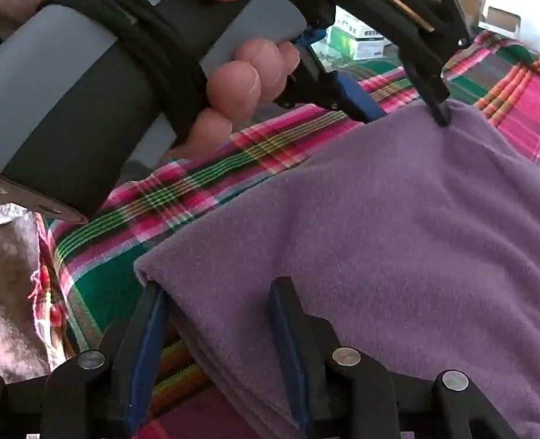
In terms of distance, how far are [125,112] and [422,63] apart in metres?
0.144

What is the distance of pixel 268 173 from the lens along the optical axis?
0.618 ft

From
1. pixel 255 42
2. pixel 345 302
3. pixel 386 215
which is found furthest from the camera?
pixel 386 215

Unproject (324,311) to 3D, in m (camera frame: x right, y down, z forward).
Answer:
(0.019, 0.031, 0.121)

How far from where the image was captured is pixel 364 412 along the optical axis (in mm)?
64

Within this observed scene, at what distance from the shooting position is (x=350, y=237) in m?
0.138

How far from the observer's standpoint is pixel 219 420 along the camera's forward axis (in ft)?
0.345

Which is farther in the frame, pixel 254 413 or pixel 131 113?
pixel 254 413

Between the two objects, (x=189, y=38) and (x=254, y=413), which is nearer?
(x=189, y=38)

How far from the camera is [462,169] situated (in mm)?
166

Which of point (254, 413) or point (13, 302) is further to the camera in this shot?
point (13, 302)

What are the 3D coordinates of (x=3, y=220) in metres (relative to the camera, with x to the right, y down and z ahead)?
(-0.395, 0.008, 0.437)

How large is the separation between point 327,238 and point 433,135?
9.1 centimetres

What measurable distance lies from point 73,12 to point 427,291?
0.135 meters

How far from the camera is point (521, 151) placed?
0.780 ft

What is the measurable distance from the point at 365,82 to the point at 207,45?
0.737ft

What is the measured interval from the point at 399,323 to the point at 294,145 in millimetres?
124

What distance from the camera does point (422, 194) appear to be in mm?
155

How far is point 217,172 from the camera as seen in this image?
0.184 metres

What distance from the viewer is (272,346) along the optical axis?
109mm

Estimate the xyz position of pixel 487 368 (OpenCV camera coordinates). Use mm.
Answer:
(78, 53, 103)

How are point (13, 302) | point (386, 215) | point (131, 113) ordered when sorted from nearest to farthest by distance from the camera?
point (131, 113) < point (386, 215) < point (13, 302)

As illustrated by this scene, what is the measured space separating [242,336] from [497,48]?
1.792ft
